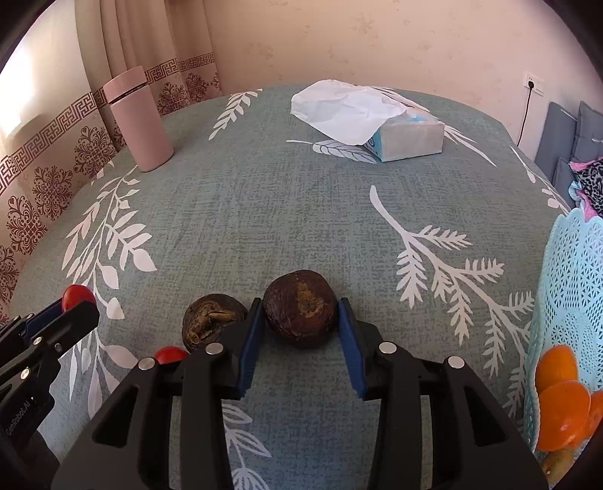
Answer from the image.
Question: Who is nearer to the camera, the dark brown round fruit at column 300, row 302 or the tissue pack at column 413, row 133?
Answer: dark brown round fruit

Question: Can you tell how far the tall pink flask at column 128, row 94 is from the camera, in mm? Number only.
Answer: 189

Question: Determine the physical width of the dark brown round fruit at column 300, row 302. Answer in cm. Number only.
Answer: 3.7

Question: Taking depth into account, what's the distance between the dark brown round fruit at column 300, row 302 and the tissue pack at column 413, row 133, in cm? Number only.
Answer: 19.7

